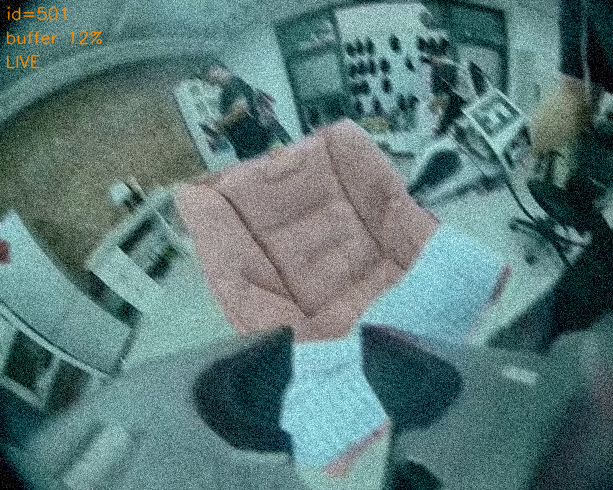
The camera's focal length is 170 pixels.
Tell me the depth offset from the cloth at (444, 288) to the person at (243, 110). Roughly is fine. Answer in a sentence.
From the camera, the person at (243, 110) is more distant than the cloth at (444, 288) by 84 centimetres.

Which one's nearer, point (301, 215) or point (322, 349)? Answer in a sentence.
In the depth comparison of point (301, 215) and point (322, 349), the closer one is point (322, 349).

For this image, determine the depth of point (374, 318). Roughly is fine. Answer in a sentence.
The camera depth at point (374, 318) is 34 centimetres.

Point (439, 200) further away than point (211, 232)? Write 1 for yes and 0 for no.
0

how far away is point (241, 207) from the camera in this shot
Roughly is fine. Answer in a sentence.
The camera sees point (241, 207) at a depth of 47 centimetres.

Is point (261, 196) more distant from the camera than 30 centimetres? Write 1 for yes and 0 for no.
1

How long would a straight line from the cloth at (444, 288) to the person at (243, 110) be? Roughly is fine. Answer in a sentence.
The distance from the cloth at (444, 288) to the person at (243, 110) is 169 centimetres.

